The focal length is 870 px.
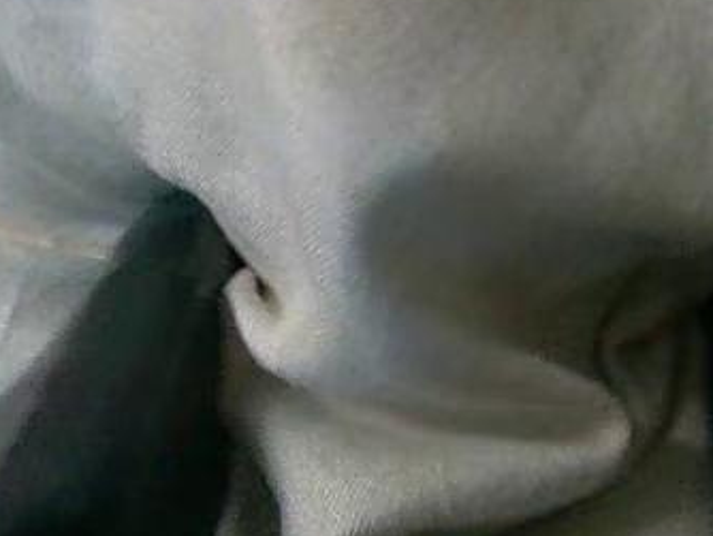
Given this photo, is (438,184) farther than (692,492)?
No

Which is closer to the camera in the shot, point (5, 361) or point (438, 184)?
point (438, 184)

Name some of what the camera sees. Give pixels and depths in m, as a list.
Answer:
- pillow (432, 120): 0.054 m

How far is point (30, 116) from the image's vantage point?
0.250 ft

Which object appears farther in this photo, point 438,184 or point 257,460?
point 257,460

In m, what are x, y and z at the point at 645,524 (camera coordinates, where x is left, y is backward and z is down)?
(-0.027, -0.082, 0.024)

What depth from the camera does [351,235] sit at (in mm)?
60

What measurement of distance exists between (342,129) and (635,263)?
30 millimetres

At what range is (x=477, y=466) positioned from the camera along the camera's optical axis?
0.074 m

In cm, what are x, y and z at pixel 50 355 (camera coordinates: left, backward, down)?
(2.3, -6.7, 0.6)

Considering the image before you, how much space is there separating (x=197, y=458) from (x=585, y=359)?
1.41 inches

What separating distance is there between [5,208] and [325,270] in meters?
0.045

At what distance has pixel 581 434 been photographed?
0.076 metres

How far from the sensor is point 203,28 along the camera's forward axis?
5.9 centimetres

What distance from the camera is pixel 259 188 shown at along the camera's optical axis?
6.5 cm

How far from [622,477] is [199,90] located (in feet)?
0.171

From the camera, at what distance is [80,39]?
0.217 feet

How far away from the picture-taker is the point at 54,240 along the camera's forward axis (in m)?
0.093
